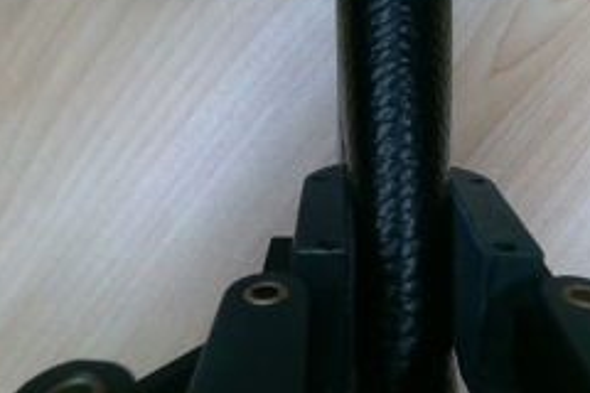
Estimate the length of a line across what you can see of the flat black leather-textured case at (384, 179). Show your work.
Real span ≈ 1.7 cm
Edge pixels: (349, 180), (445, 178)
Span in the image = sqrt((445 - 349)^2 + (180 - 178)^2) = 96 px
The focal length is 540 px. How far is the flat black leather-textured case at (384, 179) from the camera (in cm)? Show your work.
Distance = focal length * real span / span in the image = 540 * 1.7 / 96 = 9.6 cm
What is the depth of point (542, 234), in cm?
16.9
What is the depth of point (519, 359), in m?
0.075
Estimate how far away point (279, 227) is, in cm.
17.9
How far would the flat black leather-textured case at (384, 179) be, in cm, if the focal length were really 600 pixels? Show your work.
Distance = focal length * real span / span in the image = 600 * 1.7 / 96 = 10.6 cm
